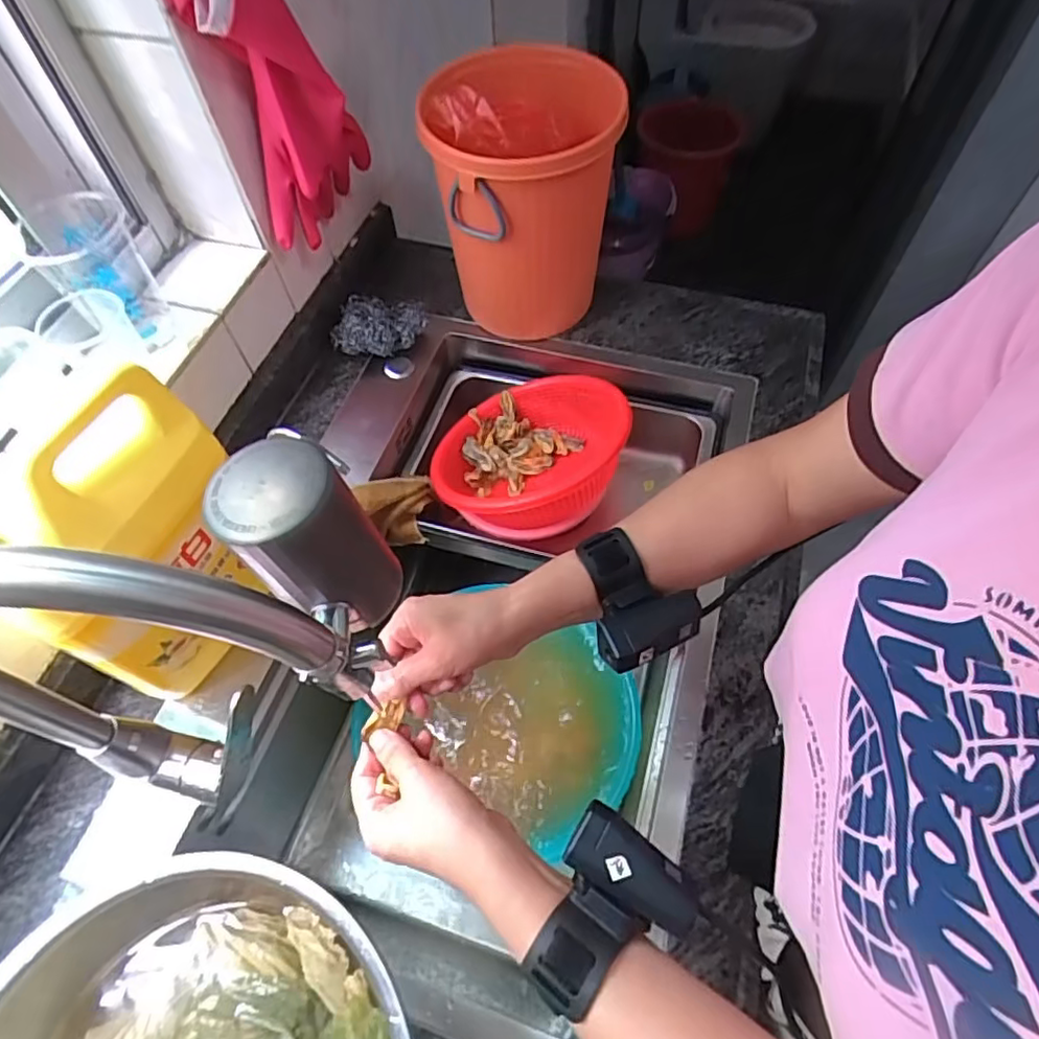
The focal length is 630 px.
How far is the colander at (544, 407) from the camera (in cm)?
74.1
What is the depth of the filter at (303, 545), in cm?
32.9
